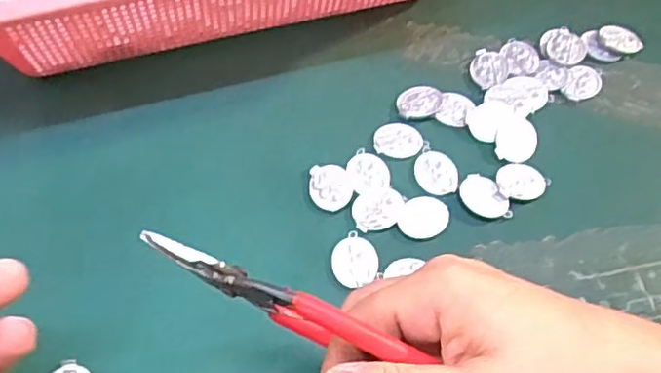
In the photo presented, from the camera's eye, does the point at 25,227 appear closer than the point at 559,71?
Yes

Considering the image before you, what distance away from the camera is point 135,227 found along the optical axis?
0.31m

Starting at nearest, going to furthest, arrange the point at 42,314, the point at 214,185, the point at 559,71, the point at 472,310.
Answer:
the point at 472,310, the point at 42,314, the point at 214,185, the point at 559,71

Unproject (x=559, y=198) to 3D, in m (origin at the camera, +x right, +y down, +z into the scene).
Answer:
(0.114, 0.006, 0.323)

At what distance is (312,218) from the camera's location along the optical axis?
316 millimetres

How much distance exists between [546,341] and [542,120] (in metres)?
0.17

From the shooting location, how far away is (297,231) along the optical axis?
1.027 feet

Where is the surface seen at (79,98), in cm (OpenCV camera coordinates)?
(-13.4, -4.7, 34.6)

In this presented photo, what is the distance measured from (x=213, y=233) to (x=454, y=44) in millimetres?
176

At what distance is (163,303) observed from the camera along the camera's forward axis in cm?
29.3

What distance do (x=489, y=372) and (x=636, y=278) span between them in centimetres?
14.3

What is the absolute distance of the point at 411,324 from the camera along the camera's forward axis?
22.2cm

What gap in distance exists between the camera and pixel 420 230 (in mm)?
312

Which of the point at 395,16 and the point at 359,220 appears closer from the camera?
the point at 359,220

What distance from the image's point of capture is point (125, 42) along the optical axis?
33.6 centimetres

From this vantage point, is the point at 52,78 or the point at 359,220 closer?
the point at 359,220

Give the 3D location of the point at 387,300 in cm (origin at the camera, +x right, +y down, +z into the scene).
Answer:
(2.0, 4.0, 22.8)

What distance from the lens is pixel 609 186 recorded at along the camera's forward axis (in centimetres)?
33.2

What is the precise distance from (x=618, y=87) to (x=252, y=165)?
0.680ft

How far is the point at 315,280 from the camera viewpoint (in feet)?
0.98

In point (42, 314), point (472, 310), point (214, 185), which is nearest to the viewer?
point (472, 310)

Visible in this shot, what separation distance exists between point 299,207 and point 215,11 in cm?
11.7
